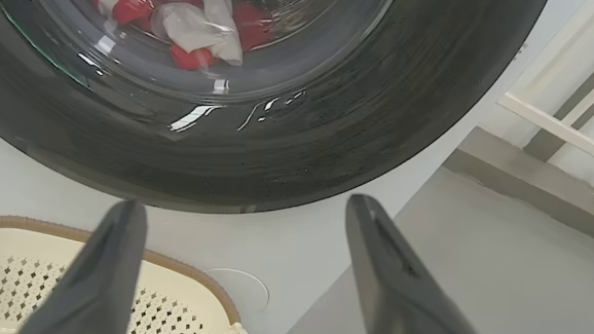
What's the camera depth reading for the spot at pixel (64,189)? No need to be exact. Reply in plain English. Around 0.46m.
What's the camera depth reading for the spot at pixel (121,14)? No need to be exact. Reply in plain English. Around 0.41m.
What's the camera depth reading for the spot at pixel (513,242)? No need to be exact. Reply in plain English. Around 1.30m.
What's the camera depth reading for the spot at pixel (512,257)? No need to be exact. Reply in plain English. Around 1.24m.
What's the camera depth reading for the spot at pixel (44,62)? No need to be exact. Reply in plain English. Around 0.39m.
